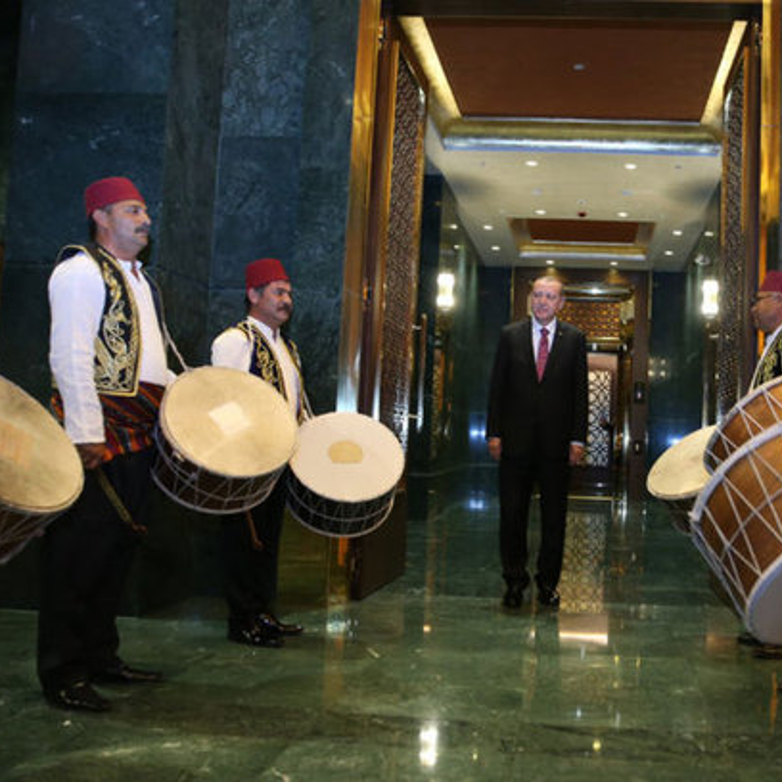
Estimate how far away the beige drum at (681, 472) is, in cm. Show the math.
Edge pixels: (715, 425), (675, 526)
Physical size ≈ 37.3 cm
Size in the image = √((715 - 675)² + (526 - 425)²) = 109 px
Focal length ≈ 870 px
Depth = focal length · physical size / size in the image = 870 · 37.3 / 109 = 297.7 cm
